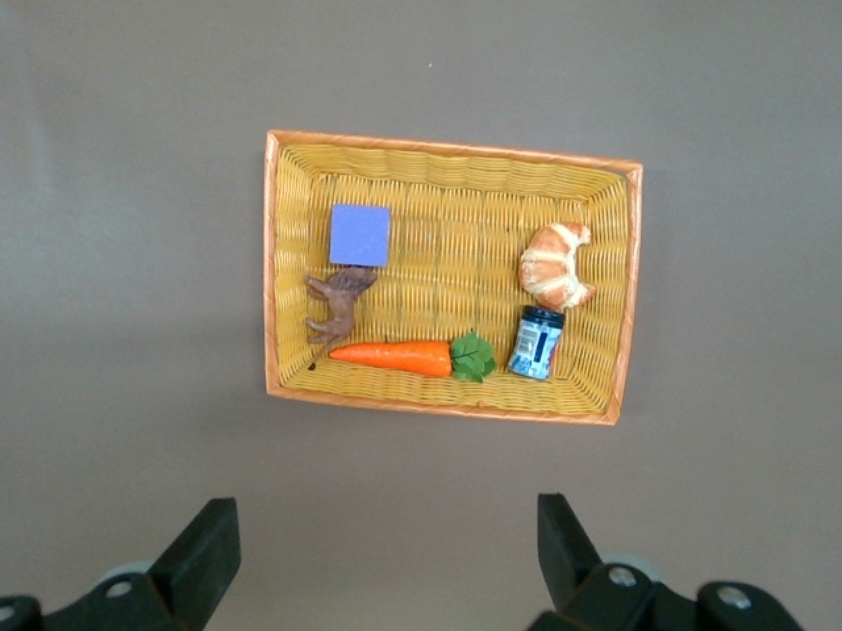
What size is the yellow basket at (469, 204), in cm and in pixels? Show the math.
Real span ≈ 39.4 cm
Edge pixels: (264, 264), (634, 294)
Apparent span = sqrt((634 - 264)^2 + (294 - 264)^2) = 371 px
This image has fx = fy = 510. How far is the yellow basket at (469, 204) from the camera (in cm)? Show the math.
Distance = focal length * real span / apparent span = 510 * 39.4 / 371 = 54.2 cm
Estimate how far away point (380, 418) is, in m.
0.624
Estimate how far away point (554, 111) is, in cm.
58.2
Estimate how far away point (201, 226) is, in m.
0.598
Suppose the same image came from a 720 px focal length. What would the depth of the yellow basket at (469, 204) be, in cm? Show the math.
Distance = focal length * real span / apparent span = 720 * 39.4 / 371 = 76.5 cm
